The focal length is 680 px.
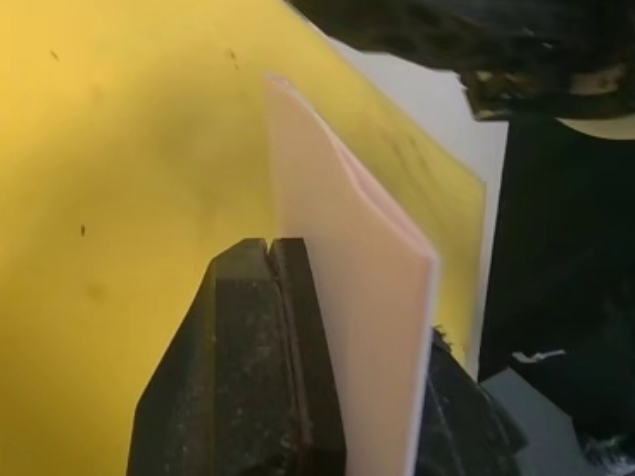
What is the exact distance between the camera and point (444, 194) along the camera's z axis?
37.6 cm

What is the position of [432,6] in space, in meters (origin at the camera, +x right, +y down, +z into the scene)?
(0.021, -0.043, 0.128)

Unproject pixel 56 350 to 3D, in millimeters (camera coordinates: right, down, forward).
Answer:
(-65, 28, 162)

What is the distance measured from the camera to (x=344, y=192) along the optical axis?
0.069 meters

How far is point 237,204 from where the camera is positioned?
0.245m

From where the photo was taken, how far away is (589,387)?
101.0cm

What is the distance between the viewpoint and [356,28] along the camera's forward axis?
131mm

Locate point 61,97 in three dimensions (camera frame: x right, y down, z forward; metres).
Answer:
(-0.085, -0.046, 0.215)

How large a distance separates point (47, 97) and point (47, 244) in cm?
5.9

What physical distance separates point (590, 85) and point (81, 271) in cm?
13.8

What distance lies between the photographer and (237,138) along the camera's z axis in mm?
269

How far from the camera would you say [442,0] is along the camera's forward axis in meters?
0.128

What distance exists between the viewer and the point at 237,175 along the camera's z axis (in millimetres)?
255

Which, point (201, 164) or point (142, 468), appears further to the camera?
point (201, 164)

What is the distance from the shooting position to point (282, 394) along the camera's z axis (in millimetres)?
64

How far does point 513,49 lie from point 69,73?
0.493 ft

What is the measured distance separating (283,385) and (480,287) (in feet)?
0.954

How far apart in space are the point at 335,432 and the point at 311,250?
0.023 metres

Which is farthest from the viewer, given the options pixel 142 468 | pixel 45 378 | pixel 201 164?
pixel 201 164

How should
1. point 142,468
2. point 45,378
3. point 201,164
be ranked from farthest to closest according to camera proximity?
1. point 201,164
2. point 45,378
3. point 142,468

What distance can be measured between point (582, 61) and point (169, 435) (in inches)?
5.28

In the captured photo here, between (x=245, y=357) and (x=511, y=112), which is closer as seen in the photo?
(x=245, y=357)
